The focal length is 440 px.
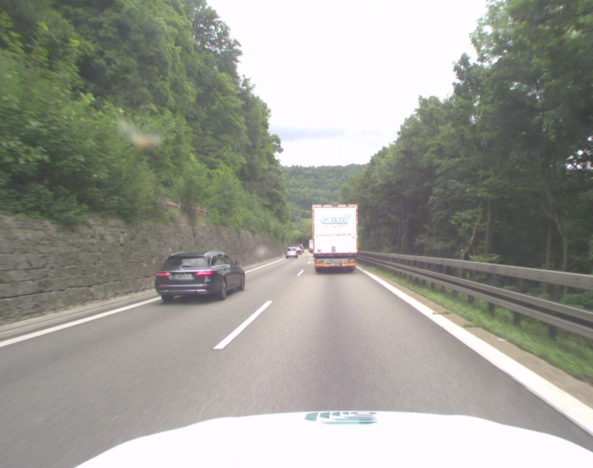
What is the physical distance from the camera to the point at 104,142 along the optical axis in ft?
45.8

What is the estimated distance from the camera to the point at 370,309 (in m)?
11.0

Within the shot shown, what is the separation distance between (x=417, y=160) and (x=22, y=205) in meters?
22.7

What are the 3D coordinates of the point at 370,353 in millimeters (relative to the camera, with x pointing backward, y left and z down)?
(-6316, -1097, 1725)

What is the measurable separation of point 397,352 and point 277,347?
1.91 meters

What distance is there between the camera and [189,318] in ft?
33.9

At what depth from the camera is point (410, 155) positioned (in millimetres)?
30709

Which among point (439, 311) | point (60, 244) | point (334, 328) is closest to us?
point (334, 328)

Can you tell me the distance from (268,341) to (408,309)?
4305 mm

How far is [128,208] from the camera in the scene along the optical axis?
16.3m

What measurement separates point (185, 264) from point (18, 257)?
3583 millimetres

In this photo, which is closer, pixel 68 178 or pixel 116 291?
pixel 68 178

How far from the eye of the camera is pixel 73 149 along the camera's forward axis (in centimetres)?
1254

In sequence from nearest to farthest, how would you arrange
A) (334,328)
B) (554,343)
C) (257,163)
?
(554,343)
(334,328)
(257,163)

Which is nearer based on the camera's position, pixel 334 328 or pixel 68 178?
pixel 334 328

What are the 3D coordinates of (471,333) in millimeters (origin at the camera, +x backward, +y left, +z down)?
(-7512, -3115, 1739)

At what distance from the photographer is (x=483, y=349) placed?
6.30 metres

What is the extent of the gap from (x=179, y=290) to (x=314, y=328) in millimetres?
4456

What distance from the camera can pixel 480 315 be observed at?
8.67m

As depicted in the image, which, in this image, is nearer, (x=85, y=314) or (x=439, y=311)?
(x=439, y=311)

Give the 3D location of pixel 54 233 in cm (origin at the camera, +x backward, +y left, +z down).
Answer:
(-1199, 615, 0)

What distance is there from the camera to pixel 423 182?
31.7 metres

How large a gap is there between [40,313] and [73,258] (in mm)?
2249
